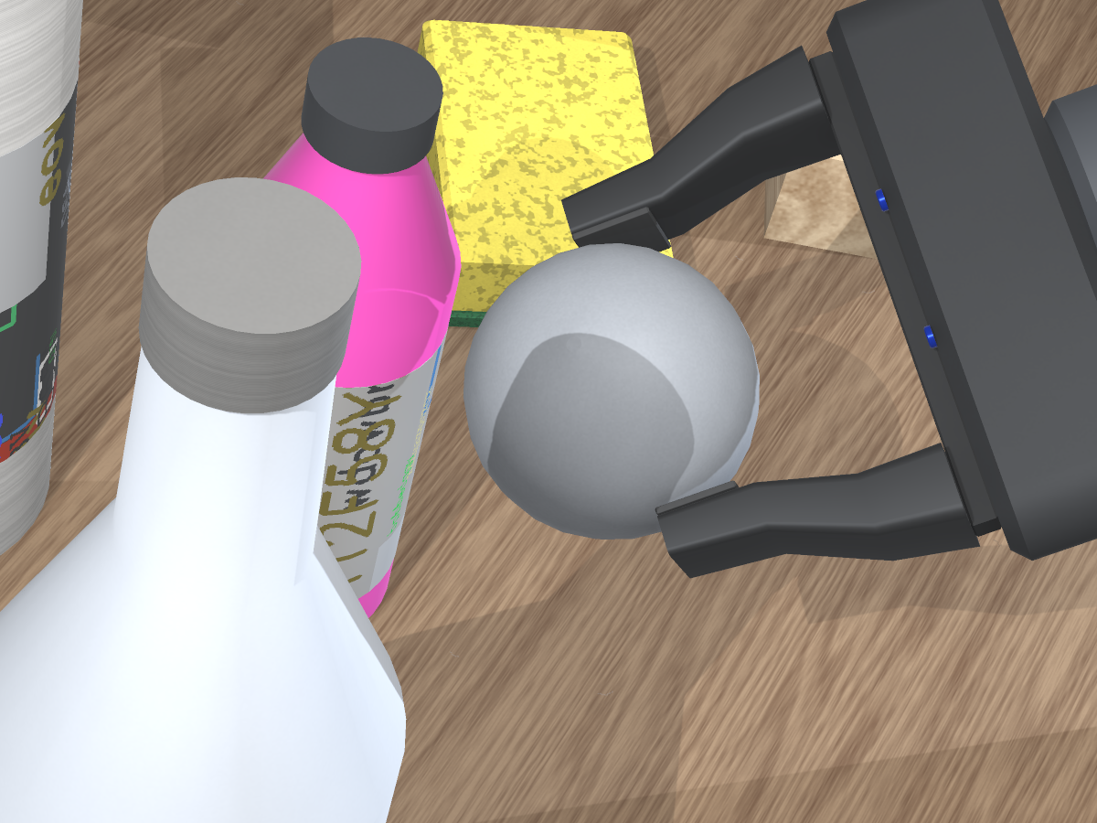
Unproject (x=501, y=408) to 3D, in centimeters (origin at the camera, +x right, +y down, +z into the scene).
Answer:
(-1.0, -0.1, 57.8)

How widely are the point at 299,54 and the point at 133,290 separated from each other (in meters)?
0.12

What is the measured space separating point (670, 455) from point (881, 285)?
0.887 feet

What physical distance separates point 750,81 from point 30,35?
0.522ft

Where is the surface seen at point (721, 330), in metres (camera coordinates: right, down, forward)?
(0.038, -0.018, 0.581)

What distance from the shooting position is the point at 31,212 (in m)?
0.61

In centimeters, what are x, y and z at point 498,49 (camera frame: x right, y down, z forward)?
(-1.5, -11.1, 81.9)

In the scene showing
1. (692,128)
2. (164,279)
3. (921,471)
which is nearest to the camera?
(164,279)

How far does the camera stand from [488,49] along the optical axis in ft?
2.68

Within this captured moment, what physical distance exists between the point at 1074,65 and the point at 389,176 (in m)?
0.40

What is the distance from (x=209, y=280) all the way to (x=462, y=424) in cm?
39.2

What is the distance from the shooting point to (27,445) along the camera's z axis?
2.220 ft

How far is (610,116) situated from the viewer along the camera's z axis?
80.8 cm

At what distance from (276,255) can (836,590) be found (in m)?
0.40

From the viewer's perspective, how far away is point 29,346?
64.5cm

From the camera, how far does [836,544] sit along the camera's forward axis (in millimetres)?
574

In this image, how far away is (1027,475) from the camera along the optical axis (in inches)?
21.86

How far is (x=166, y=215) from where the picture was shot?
1.228ft

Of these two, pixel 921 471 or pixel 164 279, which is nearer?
pixel 164 279

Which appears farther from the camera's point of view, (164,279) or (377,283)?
(377,283)

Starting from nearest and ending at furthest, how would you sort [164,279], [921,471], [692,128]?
[164,279], [921,471], [692,128]

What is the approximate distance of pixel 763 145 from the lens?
60.1 cm
